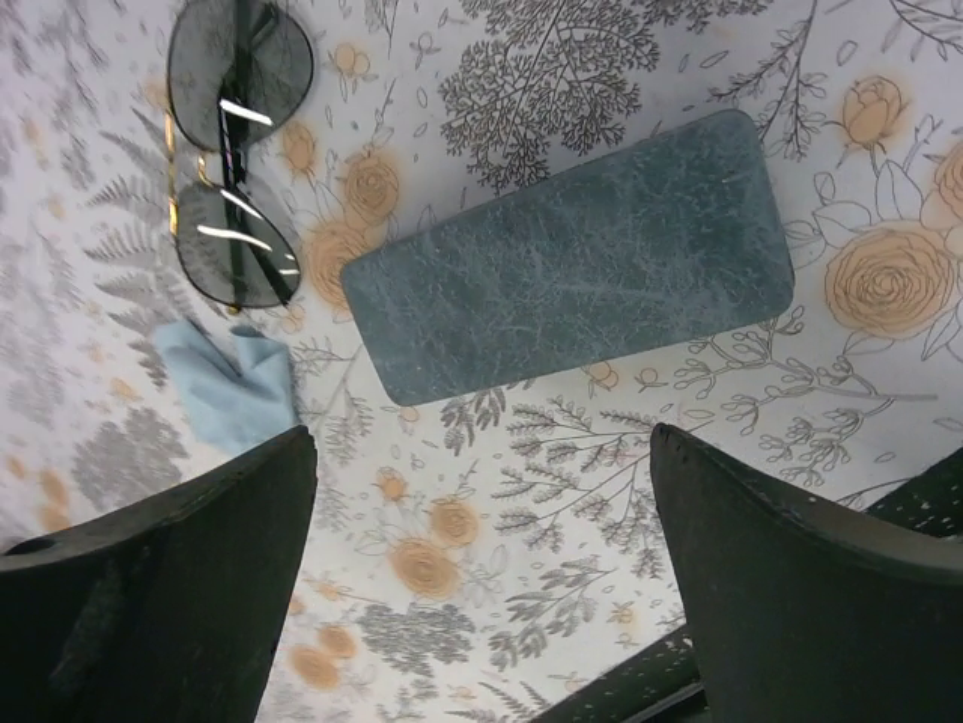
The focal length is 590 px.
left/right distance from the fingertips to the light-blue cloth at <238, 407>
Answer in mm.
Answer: left by 135 mm
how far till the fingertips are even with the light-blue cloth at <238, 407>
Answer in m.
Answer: 0.111 m
